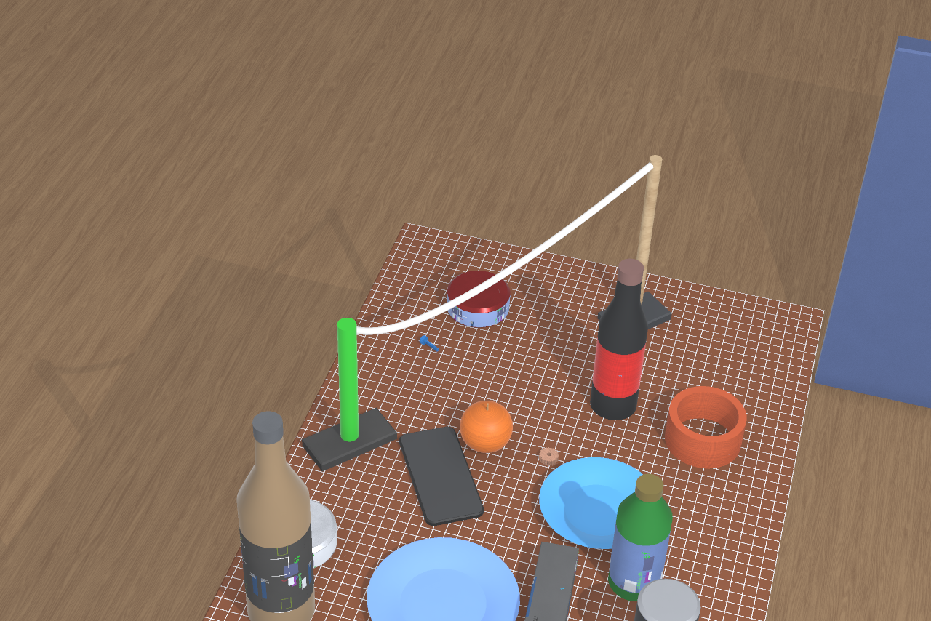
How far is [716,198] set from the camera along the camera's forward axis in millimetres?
3865

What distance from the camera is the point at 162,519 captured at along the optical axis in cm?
308.8

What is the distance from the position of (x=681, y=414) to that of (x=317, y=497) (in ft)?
1.54

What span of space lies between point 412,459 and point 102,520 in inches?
49.90

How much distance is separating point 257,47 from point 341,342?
252.4 cm

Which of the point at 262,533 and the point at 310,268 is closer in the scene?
the point at 262,533

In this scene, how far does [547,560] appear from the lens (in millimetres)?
1847

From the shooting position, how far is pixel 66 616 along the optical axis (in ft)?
9.57

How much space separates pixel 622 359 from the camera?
199.6cm

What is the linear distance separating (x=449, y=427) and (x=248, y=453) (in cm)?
125.6

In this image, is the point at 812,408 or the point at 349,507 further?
the point at 812,408

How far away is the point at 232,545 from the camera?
304.6 cm

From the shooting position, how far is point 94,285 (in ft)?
11.72

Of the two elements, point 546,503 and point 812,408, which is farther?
point 812,408

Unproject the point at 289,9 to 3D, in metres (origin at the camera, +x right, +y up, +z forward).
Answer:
(-0.478, 0.817, 4.422)

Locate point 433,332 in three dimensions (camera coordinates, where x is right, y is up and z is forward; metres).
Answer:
(-0.042, -0.030, 2.178)

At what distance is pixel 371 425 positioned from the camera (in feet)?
6.66

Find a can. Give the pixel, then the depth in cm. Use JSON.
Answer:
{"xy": [481, 305], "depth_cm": 216.9}
